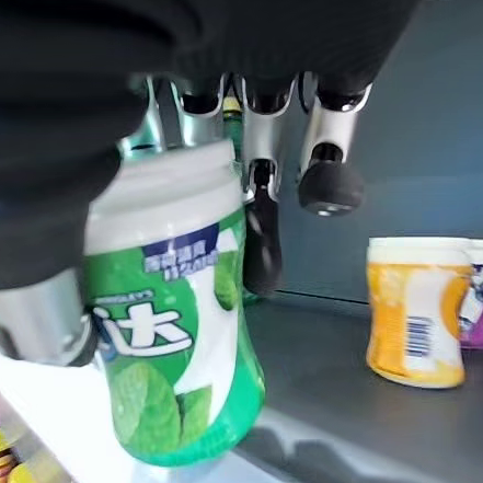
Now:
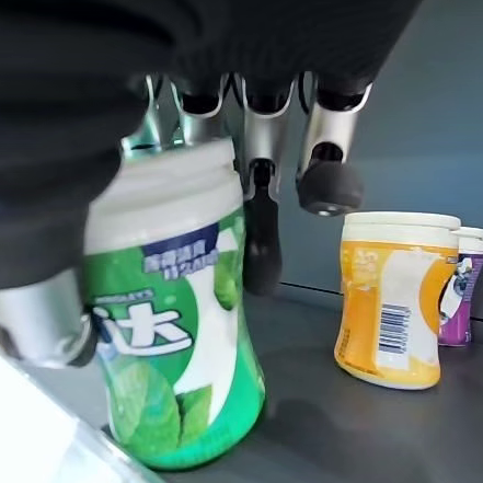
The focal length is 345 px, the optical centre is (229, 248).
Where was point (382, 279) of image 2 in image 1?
[406, 294]
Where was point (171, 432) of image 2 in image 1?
moved
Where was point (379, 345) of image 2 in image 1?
[406, 351]
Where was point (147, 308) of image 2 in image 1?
moved
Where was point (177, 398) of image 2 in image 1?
moved
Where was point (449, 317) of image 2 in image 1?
[473, 322]
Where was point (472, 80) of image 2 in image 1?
[480, 103]
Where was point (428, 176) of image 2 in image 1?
[446, 192]
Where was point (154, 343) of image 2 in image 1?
moved
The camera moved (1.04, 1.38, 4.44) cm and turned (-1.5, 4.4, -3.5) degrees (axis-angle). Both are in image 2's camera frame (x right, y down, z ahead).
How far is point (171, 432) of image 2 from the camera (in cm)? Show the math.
Match in image 1: it moved, so can't triangulate
Depth by eye ≈ 10.3 cm
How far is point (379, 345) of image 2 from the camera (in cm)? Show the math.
Match in image 1: (406, 351)
Lens distortion: small
Corrected for the turn = (406, 351) rotated by (1.5, -4.4, 3.5) degrees = (367, 347)
Shift in x = 367 - 379 = -12 px
Pixels from centre = 367 - 229 = 138 px
Depth = (focal length · move right - pixels from centre · move ahead) / shift = (345 · 1.04 - 138 · 4.44) / (-12) = (358.8 - 612.72) / (-12) = -253.92 / (-12) = 21.2 cm
